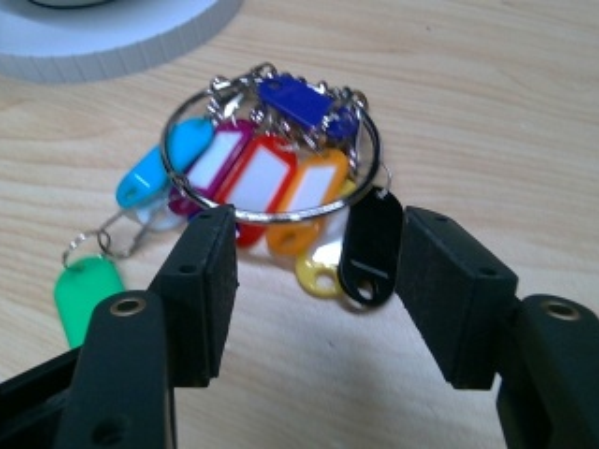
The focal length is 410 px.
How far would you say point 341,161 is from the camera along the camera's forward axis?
0.506 feet

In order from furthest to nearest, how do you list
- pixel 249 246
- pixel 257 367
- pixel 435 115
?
pixel 435 115
pixel 249 246
pixel 257 367

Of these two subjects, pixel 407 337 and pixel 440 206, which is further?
pixel 440 206

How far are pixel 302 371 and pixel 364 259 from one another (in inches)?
1.63

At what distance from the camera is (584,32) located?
21.8 cm

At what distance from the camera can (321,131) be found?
0.159 metres

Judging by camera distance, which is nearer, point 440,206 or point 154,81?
point 440,206

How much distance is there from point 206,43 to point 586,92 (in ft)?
0.614

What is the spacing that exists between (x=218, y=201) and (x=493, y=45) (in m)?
0.169

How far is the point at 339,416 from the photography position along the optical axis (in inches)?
4.71

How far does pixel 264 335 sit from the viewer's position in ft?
0.431

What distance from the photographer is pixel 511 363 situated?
0.070 meters

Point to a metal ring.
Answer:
(272, 169)

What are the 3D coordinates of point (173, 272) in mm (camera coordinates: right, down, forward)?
(-22, 9, 72)

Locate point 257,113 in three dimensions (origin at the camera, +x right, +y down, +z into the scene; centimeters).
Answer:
(-1.7, -4.6, 16.7)

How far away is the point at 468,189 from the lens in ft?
0.537

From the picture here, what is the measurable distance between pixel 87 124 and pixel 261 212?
0.098m

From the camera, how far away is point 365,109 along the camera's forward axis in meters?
0.180

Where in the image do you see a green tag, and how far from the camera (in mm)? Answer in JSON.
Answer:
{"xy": [85, 289], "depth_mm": 133}
